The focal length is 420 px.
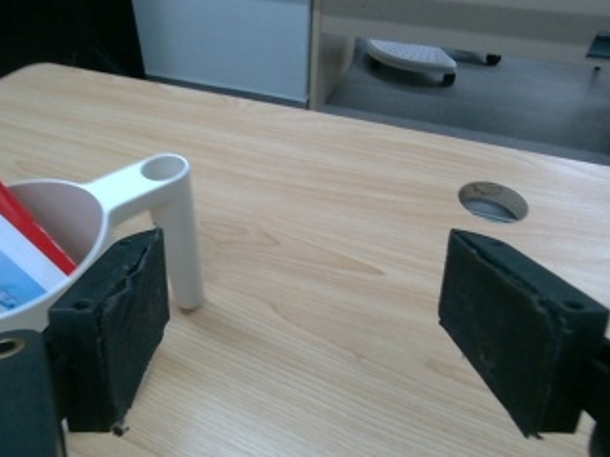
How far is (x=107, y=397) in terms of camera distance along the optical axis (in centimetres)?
6.5

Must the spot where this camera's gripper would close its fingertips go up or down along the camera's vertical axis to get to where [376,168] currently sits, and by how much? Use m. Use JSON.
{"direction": "up", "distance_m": 0.057}

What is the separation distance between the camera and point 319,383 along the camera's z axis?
21.5 centimetres

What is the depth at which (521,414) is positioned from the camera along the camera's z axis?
77 mm

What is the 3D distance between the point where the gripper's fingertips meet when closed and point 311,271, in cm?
15.8

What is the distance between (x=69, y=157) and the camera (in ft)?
1.163

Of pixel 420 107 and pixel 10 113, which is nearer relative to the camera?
pixel 10 113

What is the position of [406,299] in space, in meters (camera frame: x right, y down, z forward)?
(0.061, 0.043, 0.256)

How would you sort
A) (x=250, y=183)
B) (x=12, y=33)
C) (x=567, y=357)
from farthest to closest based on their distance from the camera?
(x=12, y=33), (x=250, y=183), (x=567, y=357)

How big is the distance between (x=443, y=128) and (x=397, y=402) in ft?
4.954

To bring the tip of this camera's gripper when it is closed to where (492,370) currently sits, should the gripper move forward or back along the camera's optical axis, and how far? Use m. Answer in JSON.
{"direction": "back", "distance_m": 0.028}

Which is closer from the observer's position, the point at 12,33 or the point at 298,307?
the point at 298,307

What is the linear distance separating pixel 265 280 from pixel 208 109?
0.239 metres

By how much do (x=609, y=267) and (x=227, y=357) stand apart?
0.818 ft

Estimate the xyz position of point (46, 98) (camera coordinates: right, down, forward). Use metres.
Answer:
(-0.289, -0.146, 0.438)

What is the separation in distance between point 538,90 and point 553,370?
82.22 inches

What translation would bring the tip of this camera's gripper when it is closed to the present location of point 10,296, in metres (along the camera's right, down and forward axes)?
(-0.113, 0.020, 0.037)

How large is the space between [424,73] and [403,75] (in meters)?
0.105

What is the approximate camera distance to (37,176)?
332mm

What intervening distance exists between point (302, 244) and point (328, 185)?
71 millimetres

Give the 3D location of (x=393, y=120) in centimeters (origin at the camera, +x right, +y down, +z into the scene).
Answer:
(33.4, -41.1, 161.3)

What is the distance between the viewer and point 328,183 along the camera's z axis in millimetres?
338

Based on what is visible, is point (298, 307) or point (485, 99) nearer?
point (298, 307)

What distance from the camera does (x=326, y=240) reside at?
290 millimetres

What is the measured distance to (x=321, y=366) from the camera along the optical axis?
0.222 meters

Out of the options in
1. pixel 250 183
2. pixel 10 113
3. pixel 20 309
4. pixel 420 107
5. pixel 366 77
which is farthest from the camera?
pixel 366 77

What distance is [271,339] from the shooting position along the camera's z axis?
0.758ft
